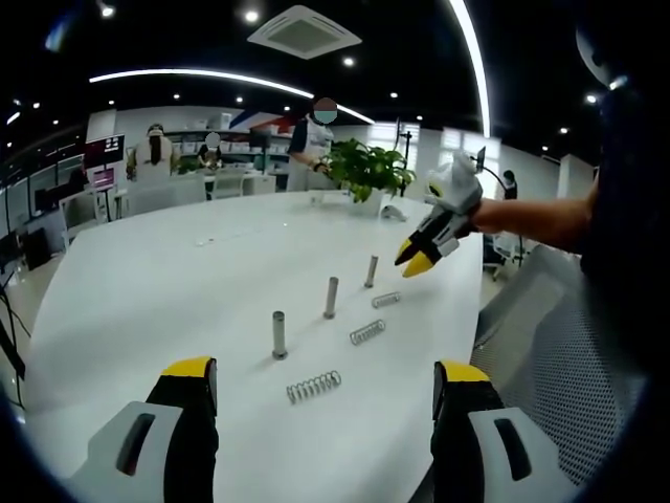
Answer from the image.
Question: For the log: distance between the spot at pixel [240, 86] and the spot at pixel [275, 157]? (Unit: m)
Answer: 1.98 m.

Question: What margin of depth does the spot at pixel [275, 157] have over the spot at pixel [173, 197]? (Unit: m)
Answer: 3.29 m.

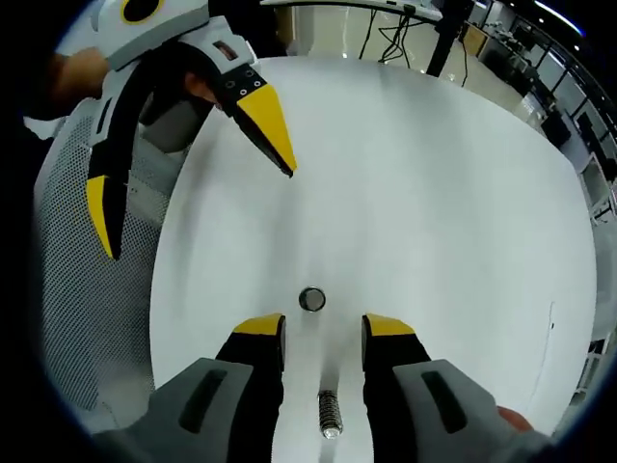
Question: For the log: distance between the spot at pixel [270, 254] and the spot at pixel [448, 279]? (Unit: m)
Answer: 0.17 m.

Question: What margin of depth does the spot at pixel [490, 240] have over the spot at pixel [259, 329]? (Unit: m)
Answer: 0.08 m.

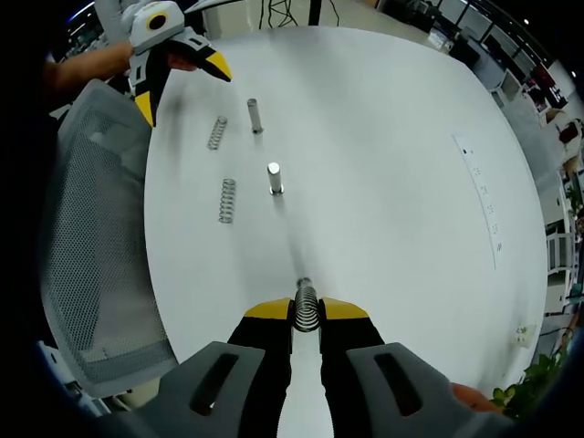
Question: For the log: distance between the spot at pixel [353, 78] and the spot at pixel [327, 183]? (Unit: m)
Answer: 0.25 m.

Question: What margin of depth does the spot at pixel [361, 71] have over the spot at pixel [443, 315]? (Unit: m)
Answer: 0.11 m.

